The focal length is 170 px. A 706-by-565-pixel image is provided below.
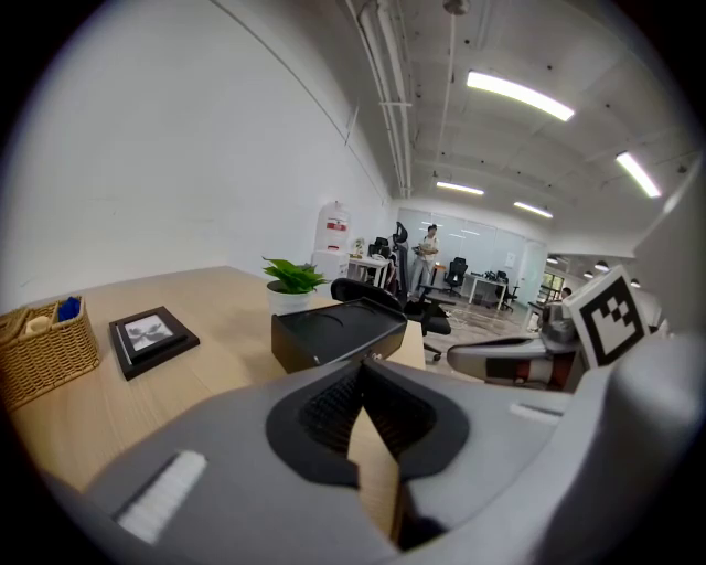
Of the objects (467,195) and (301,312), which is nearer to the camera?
(301,312)

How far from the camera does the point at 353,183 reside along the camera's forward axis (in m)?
2.051

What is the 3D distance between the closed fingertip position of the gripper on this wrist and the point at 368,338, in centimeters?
16.2

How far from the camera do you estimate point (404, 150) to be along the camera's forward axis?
2.335 metres

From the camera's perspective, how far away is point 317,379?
0.078 m

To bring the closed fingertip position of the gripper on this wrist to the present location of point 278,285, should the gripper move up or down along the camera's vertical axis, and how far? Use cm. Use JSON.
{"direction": "up", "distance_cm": 4.4}

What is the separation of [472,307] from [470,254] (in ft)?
4.971

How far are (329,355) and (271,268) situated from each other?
0.212m

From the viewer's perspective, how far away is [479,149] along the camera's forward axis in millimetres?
2615

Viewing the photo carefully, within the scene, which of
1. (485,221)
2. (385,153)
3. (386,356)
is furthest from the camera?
(485,221)

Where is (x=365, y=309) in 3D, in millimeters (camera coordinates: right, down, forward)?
(23, 67, 385)

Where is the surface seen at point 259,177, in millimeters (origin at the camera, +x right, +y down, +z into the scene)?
(-578, -627, 818)

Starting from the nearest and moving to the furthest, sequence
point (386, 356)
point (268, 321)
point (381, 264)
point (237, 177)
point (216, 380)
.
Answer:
point (216, 380)
point (386, 356)
point (268, 321)
point (237, 177)
point (381, 264)

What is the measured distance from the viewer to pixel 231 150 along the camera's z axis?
1.931 ft

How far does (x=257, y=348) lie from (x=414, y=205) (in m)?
5.120

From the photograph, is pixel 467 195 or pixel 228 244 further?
pixel 467 195

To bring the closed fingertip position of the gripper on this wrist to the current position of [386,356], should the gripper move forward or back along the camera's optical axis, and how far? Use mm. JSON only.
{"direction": "forward", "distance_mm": 207}

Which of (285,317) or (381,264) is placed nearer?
(285,317)

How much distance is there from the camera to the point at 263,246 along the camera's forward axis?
1.002m

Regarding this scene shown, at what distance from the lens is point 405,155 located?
8.005ft

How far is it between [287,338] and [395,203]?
5.153 metres

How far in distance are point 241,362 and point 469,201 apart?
5.392 meters

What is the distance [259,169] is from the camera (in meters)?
0.797

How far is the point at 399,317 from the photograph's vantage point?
0.360 m

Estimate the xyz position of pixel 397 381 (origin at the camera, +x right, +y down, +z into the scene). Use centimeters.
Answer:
(2.1, 5.2, 7.7)

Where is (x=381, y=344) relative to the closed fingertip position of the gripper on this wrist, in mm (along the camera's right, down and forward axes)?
(36, 59, 169)

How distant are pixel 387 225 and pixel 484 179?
9.827ft
